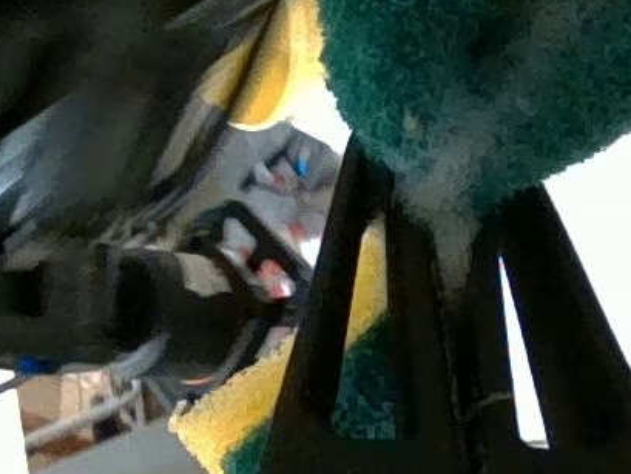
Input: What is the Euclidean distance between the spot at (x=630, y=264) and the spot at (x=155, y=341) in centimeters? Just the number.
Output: 32.5
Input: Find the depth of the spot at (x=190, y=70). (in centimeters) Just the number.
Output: 25.4
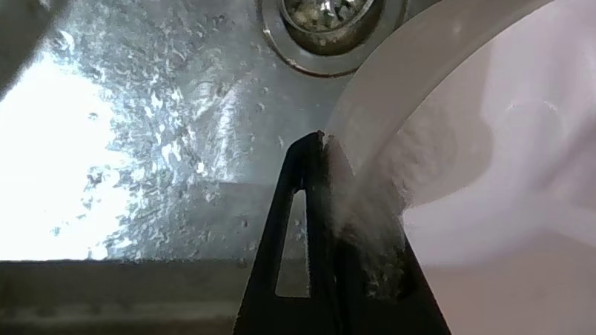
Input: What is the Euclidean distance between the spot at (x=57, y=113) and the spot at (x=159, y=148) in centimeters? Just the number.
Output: 7.4
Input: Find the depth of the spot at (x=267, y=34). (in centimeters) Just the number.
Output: 35.6
